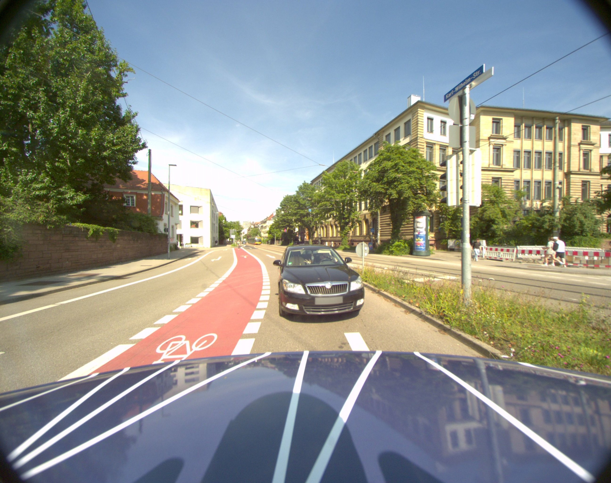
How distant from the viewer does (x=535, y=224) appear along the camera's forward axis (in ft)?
60.9

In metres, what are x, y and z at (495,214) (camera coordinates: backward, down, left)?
(-21.44, -2.91, -18.88)

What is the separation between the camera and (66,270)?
424 inches

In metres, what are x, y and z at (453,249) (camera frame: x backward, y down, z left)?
(-26.76, 0.65, -18.33)

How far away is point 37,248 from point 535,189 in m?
50.9

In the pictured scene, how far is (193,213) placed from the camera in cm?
4887

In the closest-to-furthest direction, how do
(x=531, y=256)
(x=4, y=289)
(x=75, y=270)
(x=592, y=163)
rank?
(x=4, y=289) → (x=75, y=270) → (x=531, y=256) → (x=592, y=163)

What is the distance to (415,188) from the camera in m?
24.0

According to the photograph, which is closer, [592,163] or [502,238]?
[502,238]

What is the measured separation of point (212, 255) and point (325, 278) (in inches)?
933

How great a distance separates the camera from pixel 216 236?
64.2 metres

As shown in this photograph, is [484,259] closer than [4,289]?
No

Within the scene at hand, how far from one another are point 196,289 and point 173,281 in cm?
281

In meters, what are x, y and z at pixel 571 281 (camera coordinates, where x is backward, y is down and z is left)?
(-9.04, 1.56, -11.18)

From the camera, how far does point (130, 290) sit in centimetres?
811

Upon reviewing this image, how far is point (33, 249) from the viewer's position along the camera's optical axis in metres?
9.22

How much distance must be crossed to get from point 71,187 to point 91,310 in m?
12.8

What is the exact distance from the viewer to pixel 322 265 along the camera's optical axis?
18.6 ft

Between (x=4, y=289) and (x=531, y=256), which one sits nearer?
(x=4, y=289)

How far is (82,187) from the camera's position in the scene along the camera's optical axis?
15.6m

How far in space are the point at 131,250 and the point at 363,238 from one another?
3378 cm

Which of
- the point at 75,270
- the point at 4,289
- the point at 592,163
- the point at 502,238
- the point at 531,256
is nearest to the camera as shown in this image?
the point at 4,289

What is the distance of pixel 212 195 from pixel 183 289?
50.7m
